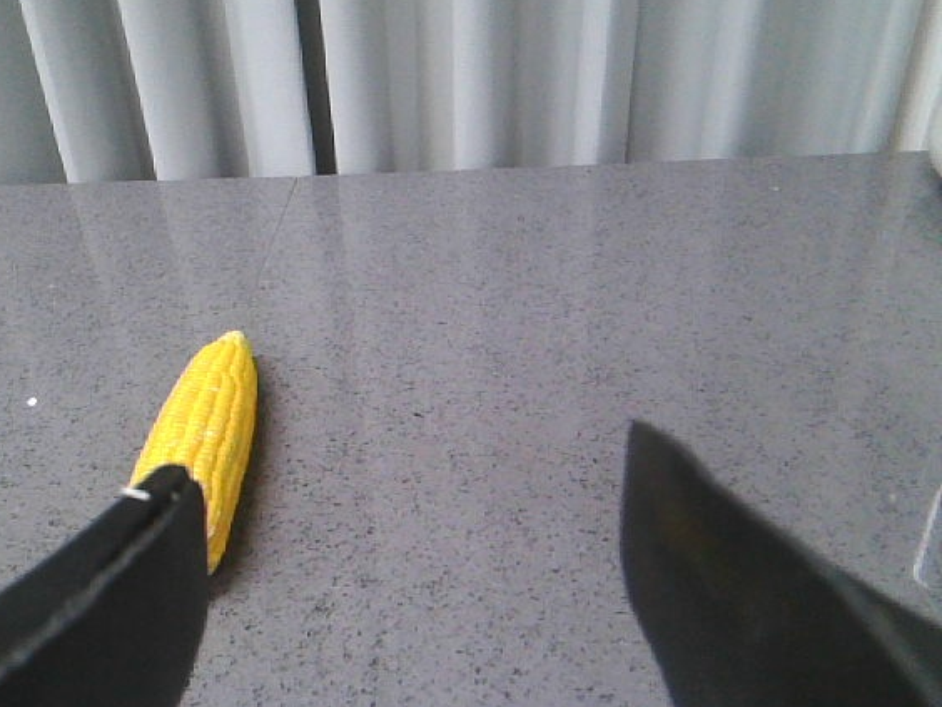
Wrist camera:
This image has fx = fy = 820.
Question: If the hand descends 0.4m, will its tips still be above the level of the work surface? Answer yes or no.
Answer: No

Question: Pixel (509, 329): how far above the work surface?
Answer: 0.000m

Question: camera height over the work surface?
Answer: 0.296m

